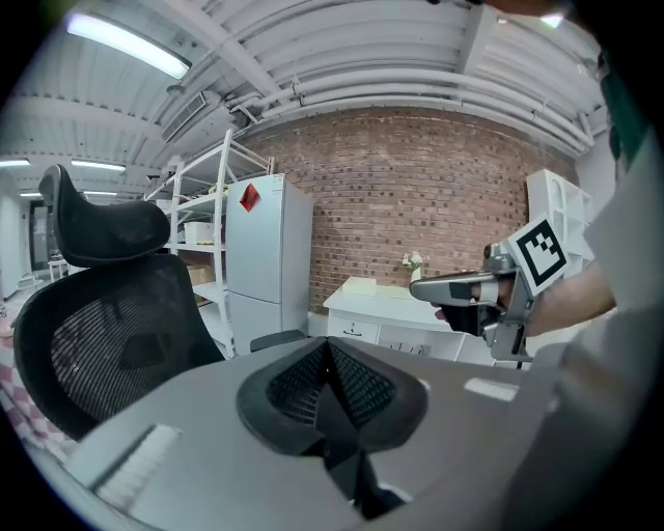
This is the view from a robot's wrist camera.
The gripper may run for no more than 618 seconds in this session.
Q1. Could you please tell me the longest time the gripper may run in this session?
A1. The gripper may run for at most 618 seconds.

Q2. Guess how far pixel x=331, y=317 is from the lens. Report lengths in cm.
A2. 96.7 cm.

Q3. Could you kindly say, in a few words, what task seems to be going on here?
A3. Possibly handling items with hand-held grippers

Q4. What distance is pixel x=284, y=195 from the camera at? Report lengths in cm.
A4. 94.6 cm.

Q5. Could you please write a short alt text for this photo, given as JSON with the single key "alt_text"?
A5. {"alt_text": "Fisheye view over a pale tabletop in a room with a brick wall, a fridge, shelving and an office seat, with a hand-held gripper at the right"}

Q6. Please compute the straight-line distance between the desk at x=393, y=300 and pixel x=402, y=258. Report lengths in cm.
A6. 44.2 cm.

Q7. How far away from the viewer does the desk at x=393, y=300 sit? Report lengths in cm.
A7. 104.2 cm.

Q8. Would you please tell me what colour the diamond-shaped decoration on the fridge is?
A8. The diamond-shaped decoration is red.

